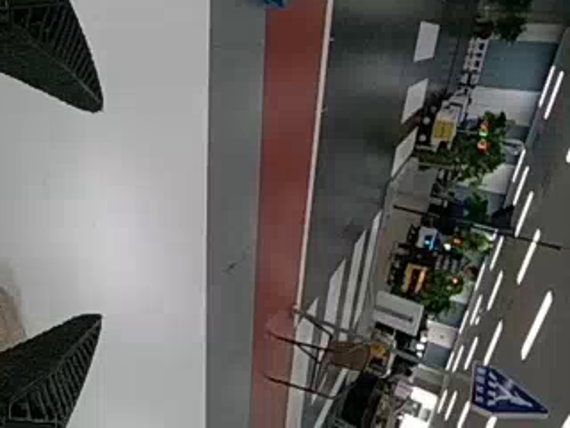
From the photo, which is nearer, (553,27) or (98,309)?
(98,309)

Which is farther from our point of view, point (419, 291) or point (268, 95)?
point (419, 291)

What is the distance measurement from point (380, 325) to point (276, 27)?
24.875 feet

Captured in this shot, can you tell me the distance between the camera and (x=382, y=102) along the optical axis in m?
4.946

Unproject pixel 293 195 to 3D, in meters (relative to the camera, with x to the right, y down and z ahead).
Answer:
(0.055, -0.145, 3.005)

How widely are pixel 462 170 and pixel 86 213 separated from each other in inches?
363.05

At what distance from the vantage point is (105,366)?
0.409m

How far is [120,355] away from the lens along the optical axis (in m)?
0.425

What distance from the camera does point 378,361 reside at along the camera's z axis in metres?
9.213

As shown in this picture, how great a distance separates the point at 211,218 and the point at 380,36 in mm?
3133

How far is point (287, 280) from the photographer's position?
3.407 meters

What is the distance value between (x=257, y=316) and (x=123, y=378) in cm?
260.5

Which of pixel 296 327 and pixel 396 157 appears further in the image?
pixel 396 157

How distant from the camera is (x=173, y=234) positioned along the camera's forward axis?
0.452m

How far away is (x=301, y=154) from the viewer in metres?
2.967

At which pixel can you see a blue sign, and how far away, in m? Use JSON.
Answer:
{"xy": [503, 393], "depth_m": 2.924}

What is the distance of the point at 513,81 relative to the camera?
44.189 ft

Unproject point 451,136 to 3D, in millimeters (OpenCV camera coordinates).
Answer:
(3497, -1640, 8392)
